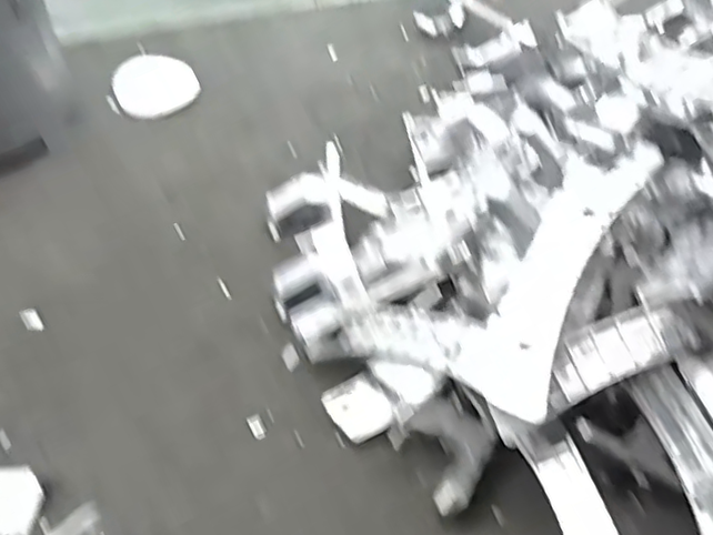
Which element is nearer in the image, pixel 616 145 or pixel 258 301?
pixel 616 145

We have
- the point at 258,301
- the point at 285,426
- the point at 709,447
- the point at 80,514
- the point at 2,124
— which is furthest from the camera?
the point at 2,124

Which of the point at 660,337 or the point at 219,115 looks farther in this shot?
the point at 219,115

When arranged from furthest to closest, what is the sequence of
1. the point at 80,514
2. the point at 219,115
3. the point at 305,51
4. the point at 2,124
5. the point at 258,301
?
the point at 305,51 → the point at 219,115 → the point at 2,124 → the point at 258,301 → the point at 80,514

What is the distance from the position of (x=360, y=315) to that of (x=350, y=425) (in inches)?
2.58

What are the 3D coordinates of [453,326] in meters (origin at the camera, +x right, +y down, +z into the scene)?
(0.052, 0.032, 0.372)

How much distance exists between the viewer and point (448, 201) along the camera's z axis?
0.439 m

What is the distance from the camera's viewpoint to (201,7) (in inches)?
28.78

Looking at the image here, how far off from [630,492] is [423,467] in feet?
0.388

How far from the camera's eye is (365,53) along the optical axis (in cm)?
67.2

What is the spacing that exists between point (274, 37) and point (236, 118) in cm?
13.4

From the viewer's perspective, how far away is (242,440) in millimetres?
420

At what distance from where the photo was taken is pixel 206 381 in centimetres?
44.4

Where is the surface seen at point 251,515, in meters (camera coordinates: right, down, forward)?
(-0.059, 0.139, 0.391)

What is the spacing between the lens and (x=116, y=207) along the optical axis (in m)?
0.535

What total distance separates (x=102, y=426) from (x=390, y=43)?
0.447 metres

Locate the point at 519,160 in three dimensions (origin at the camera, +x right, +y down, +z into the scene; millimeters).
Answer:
(102, -67, 436)

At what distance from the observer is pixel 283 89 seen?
2.111ft

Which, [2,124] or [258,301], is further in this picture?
[2,124]

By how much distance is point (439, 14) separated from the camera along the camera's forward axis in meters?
0.689

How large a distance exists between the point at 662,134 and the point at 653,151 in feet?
0.081

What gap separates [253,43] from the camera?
0.688 metres

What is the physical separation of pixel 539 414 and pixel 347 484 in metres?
0.135
